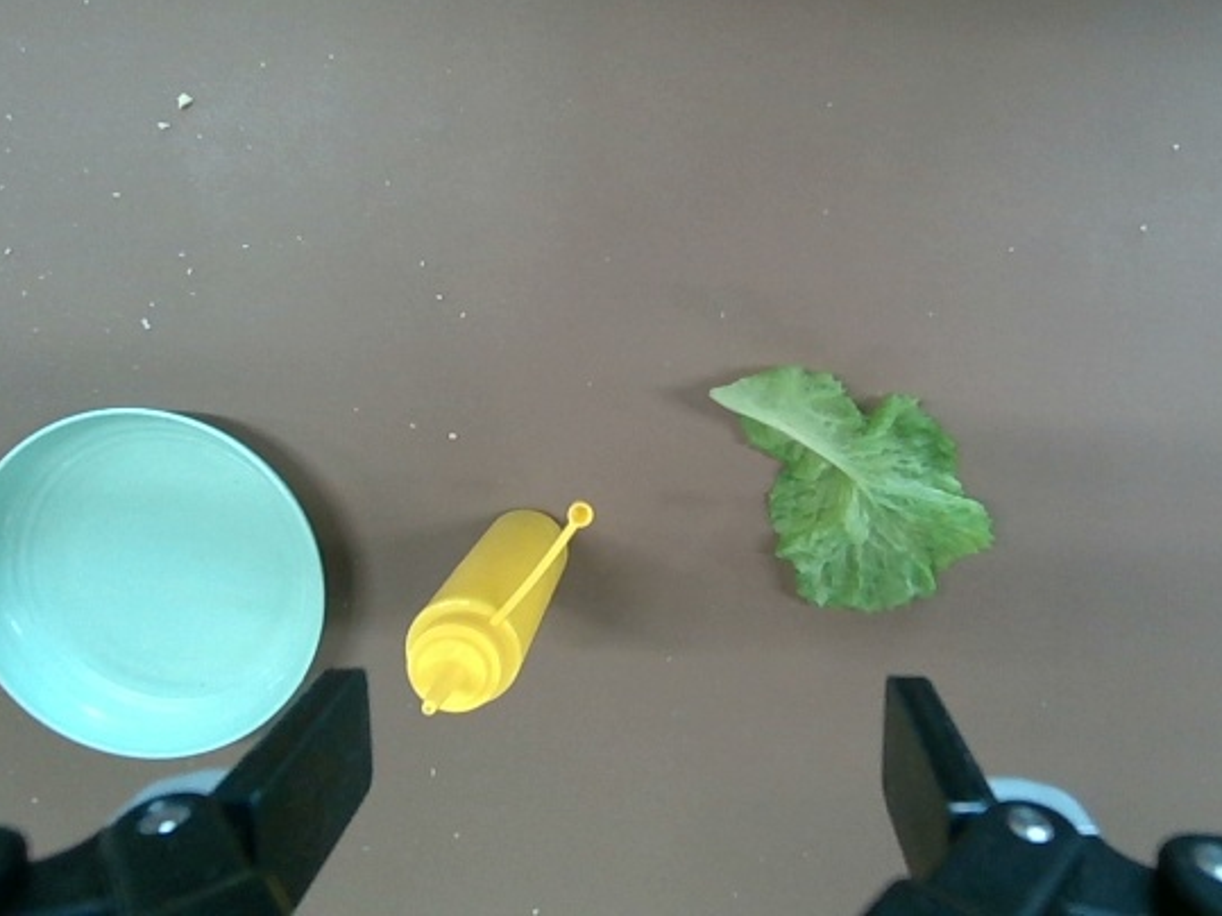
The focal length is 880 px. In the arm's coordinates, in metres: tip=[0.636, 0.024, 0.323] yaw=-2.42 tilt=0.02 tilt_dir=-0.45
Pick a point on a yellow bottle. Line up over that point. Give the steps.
Yellow bottle: at (468, 642)
Going straight down, the gripper lands at: (673, 428)
Offset right in the picture ~ -0.078 m
Offset up in the picture ~ -0.062 m
Picture right, in the arm's axes = (cos(yaw), sin(yaw)) = (cos(-2.42), sin(-2.42)) = (-0.751, -0.661)
Picture up, in the arm's axes = (-sin(yaw), cos(yaw)) = (0.661, -0.751)
Move = offset right * picture right + offset up * picture up = -0.078 * (-0.751, -0.661) + (-0.062) * (0.661, -0.751) = (0.018, 0.098) m
New position = tip + move = (0.636, 0.024) + (0.018, 0.098) = (0.654, 0.122) m
Length of the move = sqrt(0.018**2 + 0.098**2) = 0.100 m
Lined up already (within 0.02 m)? 0.100 >= 0.02, so no
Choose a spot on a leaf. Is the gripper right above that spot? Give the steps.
Leaf: at (871, 513)
Going straight down, the gripper lands at: (673, 428)
Offset right in the picture ~ 0.107 m
Offset up in the picture ~ -0.045 m
Picture right, in the arm's axes = (cos(yaw), sin(yaw)) = (cos(-2.42), sin(-2.42)) = (-0.751, -0.661)
Picture up, in the arm's axes = (-sin(yaw), cos(yaw)) = (0.661, -0.751)
Move = offset right * picture right + offset up * picture up = 0.107 * (-0.751, -0.661) + (-0.045) * (0.661, -0.751) = (-0.110, -0.037) m
New position = tip + move = (0.636, 0.024) + (-0.110, -0.037) = (0.526, -0.013) m
Length of the move = sqrt((-0.110)**2 + (-0.037)**2) = 0.116 m
Lined up (within 0.02 m)? 0.116 >= 0.02, so no
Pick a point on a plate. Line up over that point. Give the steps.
Plate: at (146, 574)
Going straight down, the gripper lands at: (673, 428)
Offset right in the picture ~ -0.300 m
Offset up in the picture ~ -0.079 m
Picture right, in the arm's axes = (cos(yaw), sin(yaw)) = (cos(-2.42), sin(-2.42)) = (-0.751, -0.661)
Picture up, in the arm's axes = (-sin(yaw), cos(yaw)) = (0.661, -0.751)
Move = offset right * picture right + offset up * picture up = -0.300 * (-0.751, -0.661) + (-0.079) * (0.661, -0.751) = (0.173, 0.258) m
New position = tip + move = (0.636, 0.024) + (0.173, 0.258) = (0.809, 0.282) m
Length of the move = sqrt(0.173**2 + 0.258**2) = 0.311 m
Lined up already (within 0.02 m)? 0.311 >= 0.02, so no
